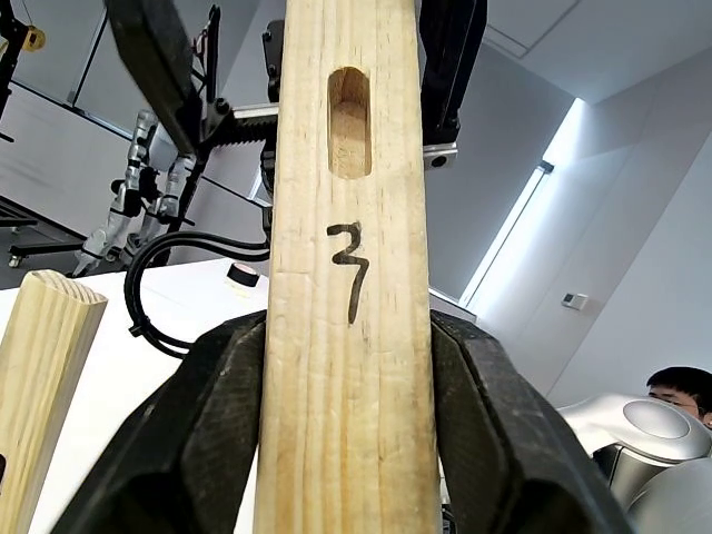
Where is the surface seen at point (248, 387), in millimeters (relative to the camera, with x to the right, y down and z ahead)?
(-24, 21, 74)

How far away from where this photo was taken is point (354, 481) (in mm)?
73

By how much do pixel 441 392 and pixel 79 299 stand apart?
0.203 metres

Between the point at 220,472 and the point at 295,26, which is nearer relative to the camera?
the point at 220,472

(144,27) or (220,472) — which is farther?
(144,27)

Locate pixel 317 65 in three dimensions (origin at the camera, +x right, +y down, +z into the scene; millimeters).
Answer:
(-11, -66, 99)

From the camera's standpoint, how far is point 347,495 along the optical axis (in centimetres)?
7.2

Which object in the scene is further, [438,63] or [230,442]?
[438,63]

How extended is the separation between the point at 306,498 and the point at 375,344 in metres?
0.036

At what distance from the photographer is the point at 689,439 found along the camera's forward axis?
10.29 inches

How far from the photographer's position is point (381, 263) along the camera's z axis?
0.282ft

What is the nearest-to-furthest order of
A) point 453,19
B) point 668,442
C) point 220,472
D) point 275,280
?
point 220,472 → point 275,280 → point 453,19 → point 668,442

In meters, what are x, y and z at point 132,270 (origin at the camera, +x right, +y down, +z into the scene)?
(-0.111, -0.010, 0.170)

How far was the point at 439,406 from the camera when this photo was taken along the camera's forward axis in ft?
0.253

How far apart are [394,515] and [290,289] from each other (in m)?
0.054

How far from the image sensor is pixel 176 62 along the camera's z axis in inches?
4.38

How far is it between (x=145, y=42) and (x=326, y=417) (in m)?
0.119

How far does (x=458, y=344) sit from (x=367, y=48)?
90 mm

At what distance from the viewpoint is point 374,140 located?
0.311 ft

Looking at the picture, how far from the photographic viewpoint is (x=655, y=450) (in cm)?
25.6

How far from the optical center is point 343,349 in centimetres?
7.9

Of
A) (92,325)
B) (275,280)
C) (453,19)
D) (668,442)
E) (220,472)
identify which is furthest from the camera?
(668,442)

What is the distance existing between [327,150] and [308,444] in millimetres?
75
